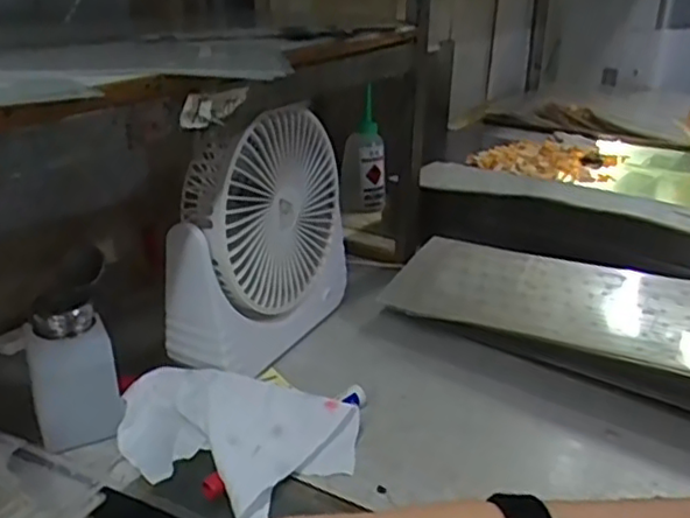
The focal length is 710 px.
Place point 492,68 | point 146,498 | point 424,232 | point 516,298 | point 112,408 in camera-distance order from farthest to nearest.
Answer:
point 492,68 → point 424,232 → point 516,298 → point 112,408 → point 146,498

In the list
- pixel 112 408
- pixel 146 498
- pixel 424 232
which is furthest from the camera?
pixel 424 232

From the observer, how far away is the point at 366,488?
458 mm

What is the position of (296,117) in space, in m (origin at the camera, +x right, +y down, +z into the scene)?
(-0.038, -0.112, 0.563)

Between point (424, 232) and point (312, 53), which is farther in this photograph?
point (424, 232)

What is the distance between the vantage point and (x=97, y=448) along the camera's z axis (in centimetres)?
48.7

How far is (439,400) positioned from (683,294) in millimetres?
228

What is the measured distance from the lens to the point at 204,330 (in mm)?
523

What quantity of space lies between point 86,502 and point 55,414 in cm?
7.6

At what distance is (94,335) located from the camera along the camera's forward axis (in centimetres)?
48.1

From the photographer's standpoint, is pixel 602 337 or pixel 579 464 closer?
pixel 579 464

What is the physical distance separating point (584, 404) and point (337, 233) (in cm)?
25.5

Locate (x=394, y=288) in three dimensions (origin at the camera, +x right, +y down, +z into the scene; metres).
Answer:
(0.046, 0.028, 0.667)

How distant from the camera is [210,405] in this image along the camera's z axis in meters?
0.488

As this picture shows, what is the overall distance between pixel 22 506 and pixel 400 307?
0.341m

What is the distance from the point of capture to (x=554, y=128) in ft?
5.224

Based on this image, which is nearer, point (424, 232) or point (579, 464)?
point (579, 464)

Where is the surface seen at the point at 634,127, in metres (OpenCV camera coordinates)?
(0.612, -0.277, 1.505)

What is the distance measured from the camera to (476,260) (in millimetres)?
666

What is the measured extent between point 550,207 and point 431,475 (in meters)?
0.380

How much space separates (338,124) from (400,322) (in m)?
0.362

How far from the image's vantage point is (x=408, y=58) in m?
0.671

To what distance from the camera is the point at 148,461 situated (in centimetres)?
47.5
